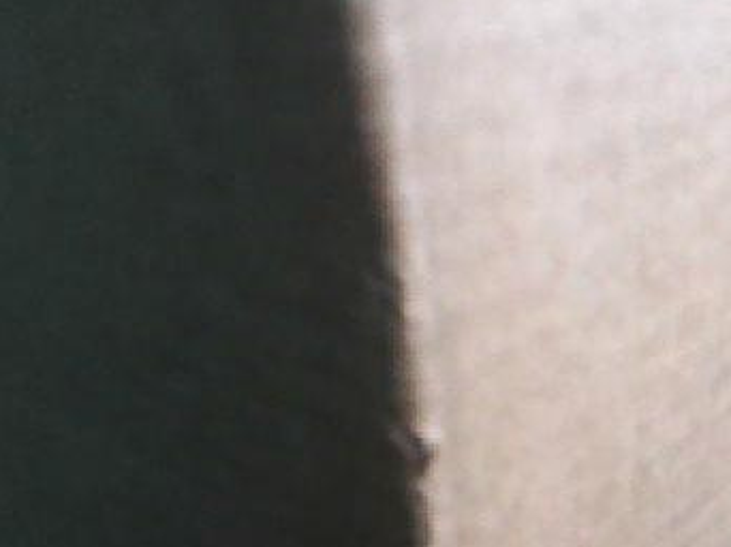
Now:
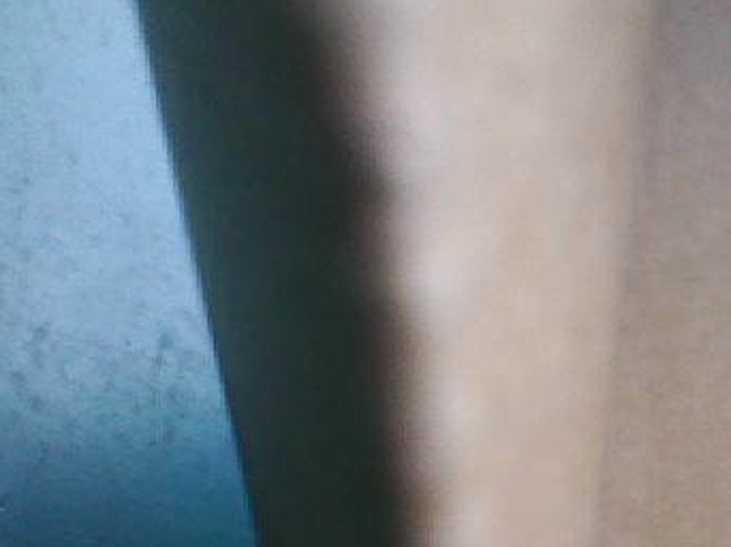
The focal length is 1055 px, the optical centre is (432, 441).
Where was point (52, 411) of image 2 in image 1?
out of view
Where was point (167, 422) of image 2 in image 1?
out of view
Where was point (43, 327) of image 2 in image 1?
out of view
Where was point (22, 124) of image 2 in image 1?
out of view
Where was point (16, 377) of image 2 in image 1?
out of view
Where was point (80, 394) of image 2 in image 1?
out of view
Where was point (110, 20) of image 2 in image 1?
out of view
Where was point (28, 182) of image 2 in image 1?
out of view
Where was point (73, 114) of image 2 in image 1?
out of view
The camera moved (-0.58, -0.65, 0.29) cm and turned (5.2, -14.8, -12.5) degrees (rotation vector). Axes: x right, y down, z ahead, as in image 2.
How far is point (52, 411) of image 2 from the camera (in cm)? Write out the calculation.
Match in image 1: out of view, so can't triangulate
Depth by eye ~ 27.5 cm
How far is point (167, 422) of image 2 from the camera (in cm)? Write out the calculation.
Match in image 1: out of view, so can't triangulate
Depth by eye ~ 28.9 cm
